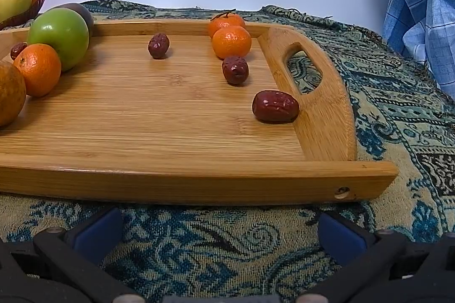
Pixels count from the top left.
Q: Sweeping the dark purple round fruit at (236, 67) closer to the green fruit at (60, 27): fingers go on which side of the dark purple round fruit at (236, 67), right or left, in the camera view?
A: Right
Q: Which way, leftward or rightward in the camera's view, must the dark purple round fruit at (236, 67) be slid to knock into the green fruit at (60, 27)?
A: Leftward
